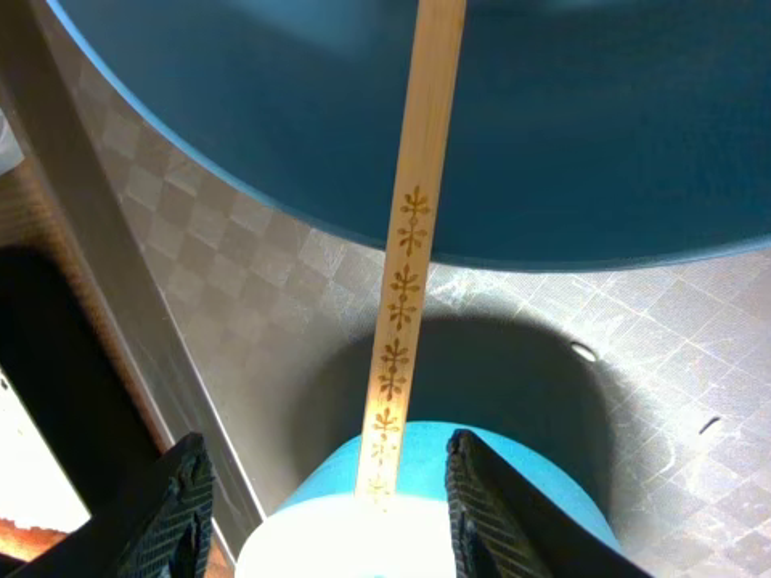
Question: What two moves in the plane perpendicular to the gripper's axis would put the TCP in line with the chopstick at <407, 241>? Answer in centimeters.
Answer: 1.5 cm right / 4.2 cm up

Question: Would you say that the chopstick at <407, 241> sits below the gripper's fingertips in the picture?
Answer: no

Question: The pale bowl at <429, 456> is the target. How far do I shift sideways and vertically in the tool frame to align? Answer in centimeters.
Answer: 3.0 cm right / 2.7 cm down

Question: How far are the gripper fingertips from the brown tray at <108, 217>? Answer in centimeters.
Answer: 12.2 cm

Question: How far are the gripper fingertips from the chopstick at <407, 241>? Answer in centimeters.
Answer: 4.6 cm

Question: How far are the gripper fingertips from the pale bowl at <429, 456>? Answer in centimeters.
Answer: 5.4 cm

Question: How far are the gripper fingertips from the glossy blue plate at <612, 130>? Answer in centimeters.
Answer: 8.7 cm

